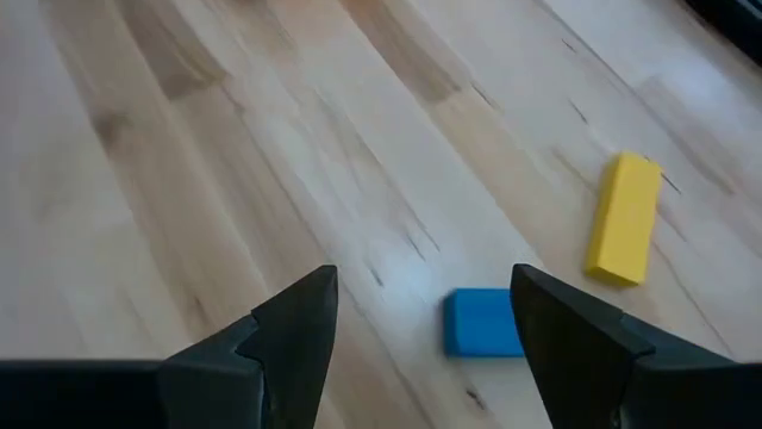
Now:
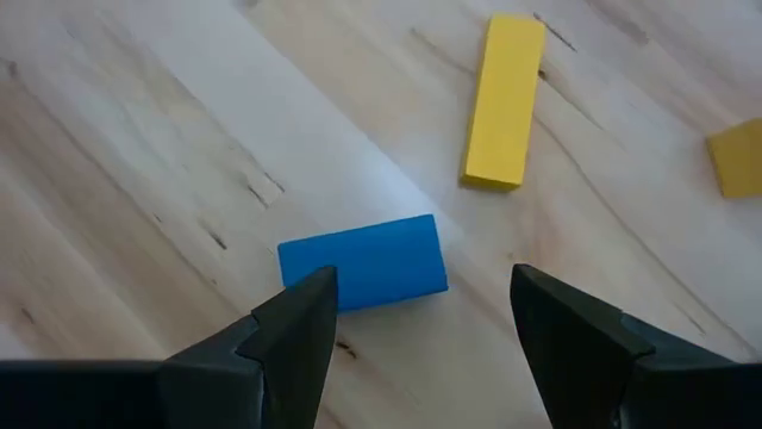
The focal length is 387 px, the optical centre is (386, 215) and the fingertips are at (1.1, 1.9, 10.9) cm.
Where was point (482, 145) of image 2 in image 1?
[611, 247]
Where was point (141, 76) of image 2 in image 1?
[333, 130]
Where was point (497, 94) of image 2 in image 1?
[624, 210]
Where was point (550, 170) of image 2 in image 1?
[658, 280]
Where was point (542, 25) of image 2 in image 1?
[657, 165]
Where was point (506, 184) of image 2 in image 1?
[627, 281]
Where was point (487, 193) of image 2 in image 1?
[603, 288]
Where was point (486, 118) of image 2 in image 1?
[615, 227]
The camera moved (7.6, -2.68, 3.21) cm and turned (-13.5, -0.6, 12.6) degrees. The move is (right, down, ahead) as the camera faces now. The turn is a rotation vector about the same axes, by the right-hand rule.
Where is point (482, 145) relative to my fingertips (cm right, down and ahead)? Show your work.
Match in image 1: (611, 247)
Lens distortion: small
Corrected for the turn = (611, 247) rotated by (13.5, 0.6, -12.6) degrees = (613, 104)
Shift in x = 613 - 482 = 131 px
Pixels from centre = 613 - 386 = 227 px
Depth = (focal length · move right - pixels from centre · move ahead) / shift = (387 · 7.6 - 227 · 3.21) / 131 = (2941.2 - 728.67) / 131 = 2212.53 / 131 = 16.9 cm
Right of the camera = (x - centre x) · depth / focal length = (482 - 386) · 16.9 / 387 = 4.2 cm
Down from the camera = (y - centre y) · depth / focal length = (145 - 215) · 16.9 / 387 = -3.1 cm
From the fingertips = (right, down, depth) - fingertips = (4.2, -3.1, 16.9) - (1.1, 1.9, 10.9) = (3.1, -5.0, 6.0) cm
Would the fingertips close on that exact spot? no
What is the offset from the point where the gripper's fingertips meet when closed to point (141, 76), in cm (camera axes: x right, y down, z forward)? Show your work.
Match in image 1: (333, 130)
Lens distortion: small
Corrected for the turn = (333, 130) rotated by (13.5, 0.6, -12.6) degrees = (304, 43)
Shift in x = 304 - 141 = 163 px
Pixels from centre = 304 - 386 = -82 px
Depth = (focal length · move right - pixels from centre · move ahead) / shift = (387 · 7.6 - (-82) · 3.21) / 163 = (2941.2 - (-263.22)) / 163 = 3204.42 / 163 = 19.7 cm
Right of the camera ≈ -12.7 cm
Down from the camera ≈ -7.1 cm
From the fingertips = (right, down, depth) - fingertips = (-12.7, -7.1, 19.7) - (1.1, 1.9, 10.9) = (-13.8, -9.0, 8.8) cm
Would the fingertips close on that exact spot? no
